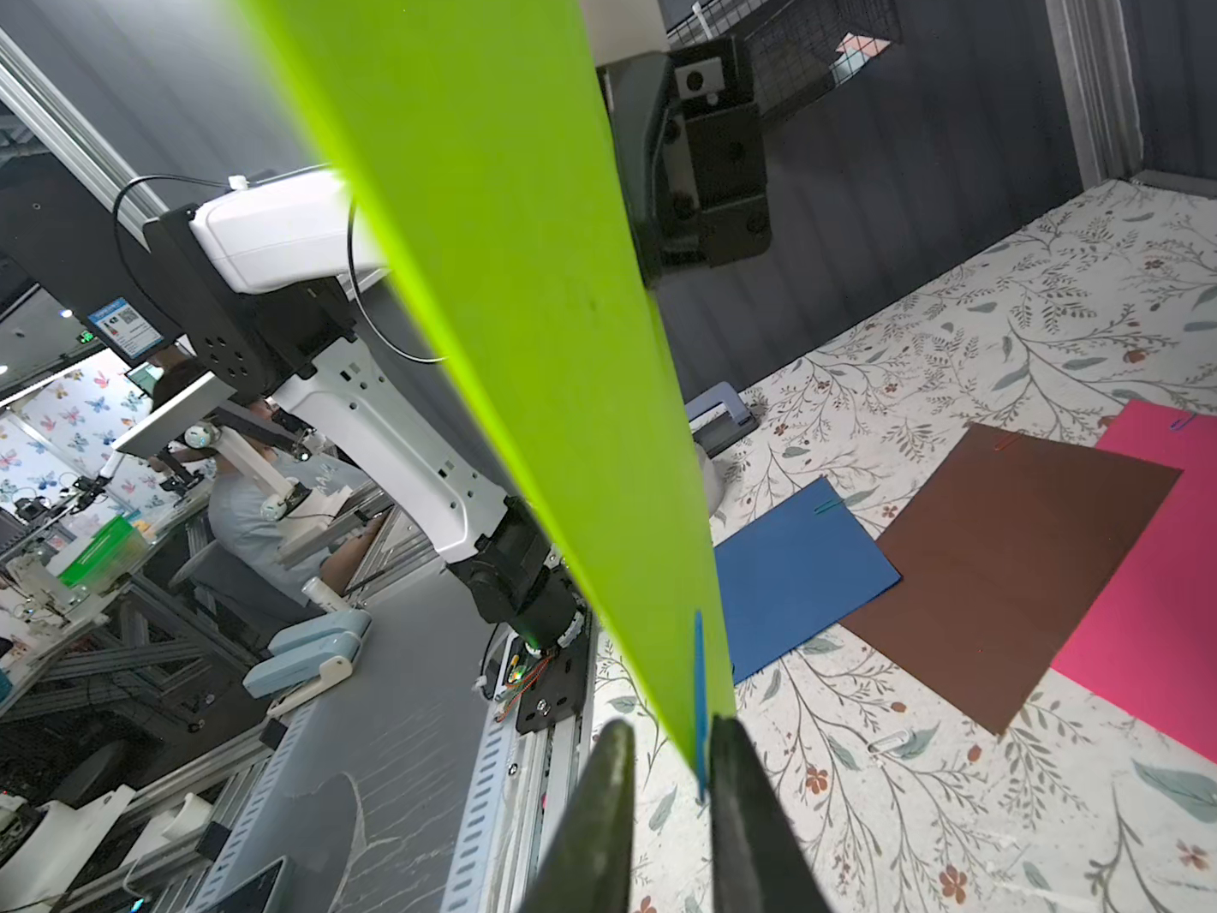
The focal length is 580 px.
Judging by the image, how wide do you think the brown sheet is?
143 mm
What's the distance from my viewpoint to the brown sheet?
407 mm
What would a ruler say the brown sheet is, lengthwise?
207 mm
